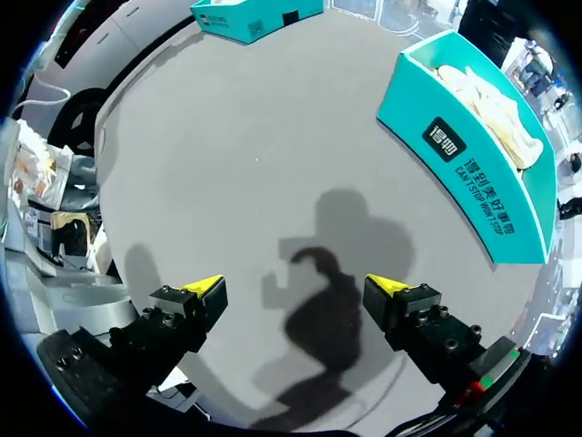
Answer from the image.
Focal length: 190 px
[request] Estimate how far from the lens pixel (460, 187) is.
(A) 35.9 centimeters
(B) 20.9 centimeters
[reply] (B) 20.9 centimeters
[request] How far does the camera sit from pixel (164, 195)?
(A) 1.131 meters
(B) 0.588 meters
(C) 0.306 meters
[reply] (C) 0.306 meters
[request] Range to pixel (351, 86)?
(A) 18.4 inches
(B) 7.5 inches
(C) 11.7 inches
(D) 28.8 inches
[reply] (C) 11.7 inches
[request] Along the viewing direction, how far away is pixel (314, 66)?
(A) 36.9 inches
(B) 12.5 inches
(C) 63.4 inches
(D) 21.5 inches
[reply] (B) 12.5 inches
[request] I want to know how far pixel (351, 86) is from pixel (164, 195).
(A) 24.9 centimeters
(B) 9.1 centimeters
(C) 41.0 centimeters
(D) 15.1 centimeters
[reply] (C) 41.0 centimeters
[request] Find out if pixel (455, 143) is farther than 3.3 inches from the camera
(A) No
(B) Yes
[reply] (B) Yes
